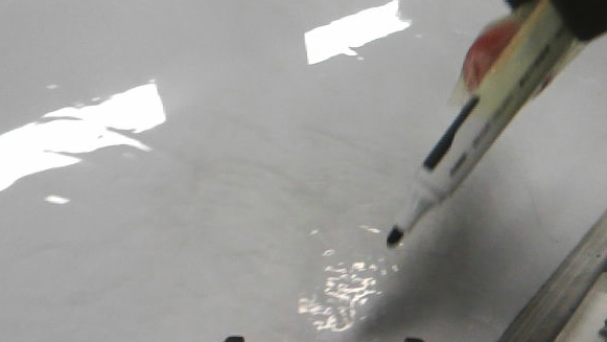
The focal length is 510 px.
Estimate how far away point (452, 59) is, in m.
0.338
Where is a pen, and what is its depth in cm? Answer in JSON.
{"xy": [541, 44], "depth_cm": 15.5}
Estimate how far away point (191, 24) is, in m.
0.241
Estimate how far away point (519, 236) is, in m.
0.299
